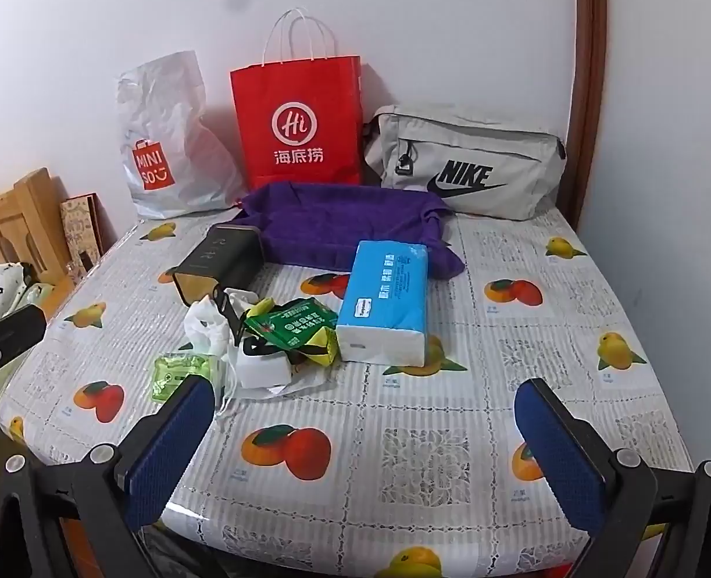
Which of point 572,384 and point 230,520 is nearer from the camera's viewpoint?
point 230,520

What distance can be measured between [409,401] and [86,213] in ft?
3.345

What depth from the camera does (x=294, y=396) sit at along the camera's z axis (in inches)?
13.67

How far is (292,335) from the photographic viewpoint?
0.346 m

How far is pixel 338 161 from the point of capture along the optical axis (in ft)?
2.133

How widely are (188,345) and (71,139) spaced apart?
0.842 meters

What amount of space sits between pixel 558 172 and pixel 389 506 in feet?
2.179

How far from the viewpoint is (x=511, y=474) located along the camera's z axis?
262mm

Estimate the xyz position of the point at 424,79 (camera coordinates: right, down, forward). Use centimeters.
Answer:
(14.1, -43.4, 64.2)

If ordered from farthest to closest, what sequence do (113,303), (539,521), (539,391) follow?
1. (113,303)
2. (539,521)
3. (539,391)

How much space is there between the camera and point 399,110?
569 mm

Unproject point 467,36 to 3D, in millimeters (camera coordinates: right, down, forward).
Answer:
(226, -515, 574)

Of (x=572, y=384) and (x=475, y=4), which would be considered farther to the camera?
(x=475, y=4)

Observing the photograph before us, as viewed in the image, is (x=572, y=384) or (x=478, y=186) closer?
(x=572, y=384)

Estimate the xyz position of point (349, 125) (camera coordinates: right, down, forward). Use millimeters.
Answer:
(-12, -298, 605)

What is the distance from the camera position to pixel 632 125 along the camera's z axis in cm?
48.0

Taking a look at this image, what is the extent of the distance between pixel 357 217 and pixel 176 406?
558 millimetres

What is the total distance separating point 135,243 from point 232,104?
1.200 feet

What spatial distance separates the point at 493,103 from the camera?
660mm

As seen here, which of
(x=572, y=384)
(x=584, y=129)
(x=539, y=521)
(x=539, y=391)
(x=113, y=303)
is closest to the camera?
(x=539, y=391)

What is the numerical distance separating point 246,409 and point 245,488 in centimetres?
8.7

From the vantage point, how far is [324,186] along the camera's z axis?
65.8cm

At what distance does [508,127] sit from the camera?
0.547 m
